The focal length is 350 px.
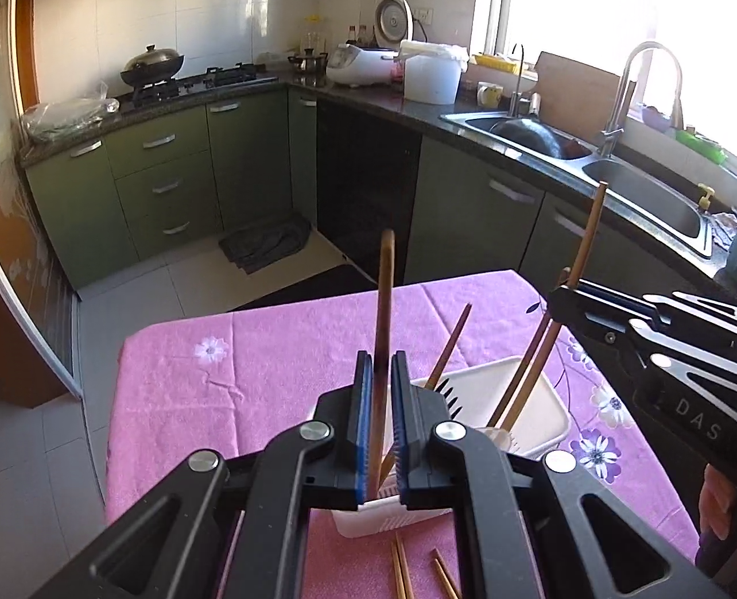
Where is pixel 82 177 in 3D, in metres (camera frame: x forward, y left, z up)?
(1.044, 1.202, 0.480)

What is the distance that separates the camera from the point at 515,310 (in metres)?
0.464

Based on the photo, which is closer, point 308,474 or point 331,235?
point 308,474

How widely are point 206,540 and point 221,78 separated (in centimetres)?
183.3

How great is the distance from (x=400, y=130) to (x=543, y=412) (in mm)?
970

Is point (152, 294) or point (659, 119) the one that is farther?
point (152, 294)

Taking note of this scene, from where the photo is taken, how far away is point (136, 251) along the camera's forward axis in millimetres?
1432

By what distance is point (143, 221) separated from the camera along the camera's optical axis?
1.368 m

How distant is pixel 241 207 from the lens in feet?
5.482

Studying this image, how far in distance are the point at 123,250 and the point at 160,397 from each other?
1.441 meters

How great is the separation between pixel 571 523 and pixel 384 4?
1680 mm

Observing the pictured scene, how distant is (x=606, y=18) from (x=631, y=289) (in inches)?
42.15

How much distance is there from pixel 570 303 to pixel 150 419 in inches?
15.47

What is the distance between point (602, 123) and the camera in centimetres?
85.8

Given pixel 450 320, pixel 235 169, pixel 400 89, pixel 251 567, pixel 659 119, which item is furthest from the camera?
pixel 235 169

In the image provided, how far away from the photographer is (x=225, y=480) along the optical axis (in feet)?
0.219

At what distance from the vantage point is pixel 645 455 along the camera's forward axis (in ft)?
0.953

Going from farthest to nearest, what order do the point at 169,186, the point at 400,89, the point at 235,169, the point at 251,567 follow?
the point at 235,169 > the point at 169,186 > the point at 400,89 > the point at 251,567

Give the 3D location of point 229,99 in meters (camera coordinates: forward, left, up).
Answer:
(1.276, 0.615, 0.859)

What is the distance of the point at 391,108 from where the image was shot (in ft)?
3.191

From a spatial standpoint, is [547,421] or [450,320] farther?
[450,320]

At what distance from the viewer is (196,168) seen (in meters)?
1.389

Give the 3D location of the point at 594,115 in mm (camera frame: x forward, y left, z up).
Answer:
(872, -747, 598)
